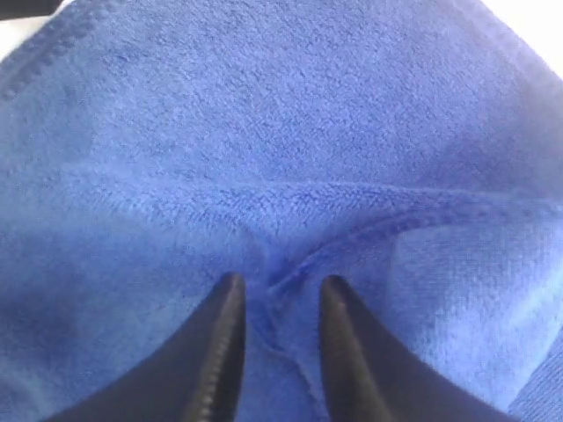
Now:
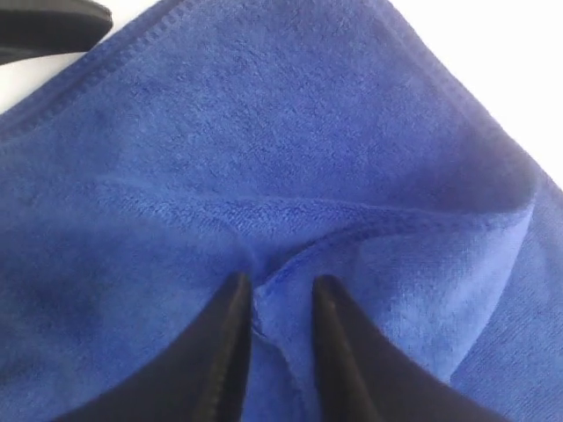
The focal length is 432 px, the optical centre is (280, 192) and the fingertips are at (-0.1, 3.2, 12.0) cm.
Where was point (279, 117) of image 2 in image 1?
[283, 83]
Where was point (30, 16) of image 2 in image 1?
out of view
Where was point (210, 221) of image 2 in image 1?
[201, 214]
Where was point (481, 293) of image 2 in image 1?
[553, 299]
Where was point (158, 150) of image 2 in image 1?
[139, 131]
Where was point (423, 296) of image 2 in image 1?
[480, 309]
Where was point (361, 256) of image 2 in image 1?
[397, 254]
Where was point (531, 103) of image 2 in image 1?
out of view
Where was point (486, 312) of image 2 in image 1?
[556, 323]
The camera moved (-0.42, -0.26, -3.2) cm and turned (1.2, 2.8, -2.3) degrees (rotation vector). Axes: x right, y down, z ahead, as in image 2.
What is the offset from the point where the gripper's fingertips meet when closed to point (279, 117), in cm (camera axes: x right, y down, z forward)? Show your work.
In image 1: (283, 83)
Lens distortion: small
With the camera's turn undone = (283, 83) rotated by (-1.2, -2.8, 2.3) degrees = (266, 92)
Parallax in y = 92 - 117 = -25 px
Pixels from centre = 92 - 192 = -100 px
Depth = (focal length × move down - pixels from centre × move ahead) / parallax = (432 × (-0.26) - (-100) × (-3.2)) / (-25) = (-112.32 - 320) / (-25) = -432.32 / (-25) = 17.3 cm
Right of the camera = (x - centre x) × depth / focal length = (279 - 280) × 17.3 / 432 = 0.0 cm
Down from the camera = (y - centre y) × depth / focal length = (117 - 192) × 17.3 / 432 = -3.0 cm
Offset = (right, down, depth) - fingertips = (0.0, -3.0, 17.3) - (-0.1, 3.2, 12.0) = (0.1, -6.2, 5.3) cm
Would closing now pinch that exact spot? no
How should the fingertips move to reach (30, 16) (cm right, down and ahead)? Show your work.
In image 1: out of view, so can't triangulate
Estimated depth ≈ 14.7 cm
Right of the camera = (x - centre x) × depth / focal length = (30 - 280) × 14.7 / 432 = -8.5 cm
Down from the camera = (y - centre y) × depth / focal length = (16 - 192) × 14.7 / 432 = -6.0 cm
Offset = (right, down, depth) - fingertips = (-8.5, -6.0, 14.7) - (-0.1, 3.2, 12.0) = (-8.4, -9.2, 2.7) cm
Would closing now pinch that exact spot? no
